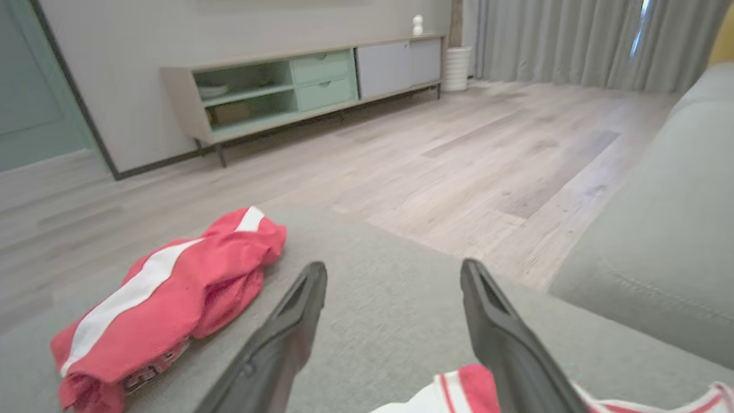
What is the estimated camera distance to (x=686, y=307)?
0.32 m

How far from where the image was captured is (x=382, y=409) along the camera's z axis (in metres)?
0.21

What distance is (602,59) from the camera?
110.34 inches

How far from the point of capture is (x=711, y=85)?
118.6 centimetres

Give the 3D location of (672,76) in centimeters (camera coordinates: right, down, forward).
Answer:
(237.1, -101.9, 247.5)

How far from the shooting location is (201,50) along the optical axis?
1.99m

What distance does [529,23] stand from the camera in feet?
10.30

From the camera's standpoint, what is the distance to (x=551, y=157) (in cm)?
156.3

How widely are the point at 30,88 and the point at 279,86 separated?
1.70m

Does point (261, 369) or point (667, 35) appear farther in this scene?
point (667, 35)

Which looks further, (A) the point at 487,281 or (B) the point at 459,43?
(B) the point at 459,43

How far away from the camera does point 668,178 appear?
0.53 meters

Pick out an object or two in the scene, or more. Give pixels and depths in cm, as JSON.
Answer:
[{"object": "wooden floor", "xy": [429, 150], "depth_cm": 181.1}, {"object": "low sideboard", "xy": [307, 83], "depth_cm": 206.2}]

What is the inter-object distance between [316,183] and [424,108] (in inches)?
56.85

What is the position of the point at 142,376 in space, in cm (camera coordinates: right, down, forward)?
(-17.4, 13.1, 25.1)

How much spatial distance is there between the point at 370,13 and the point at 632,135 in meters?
1.97

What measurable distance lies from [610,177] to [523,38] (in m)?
2.47

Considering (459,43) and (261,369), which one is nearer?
(261,369)
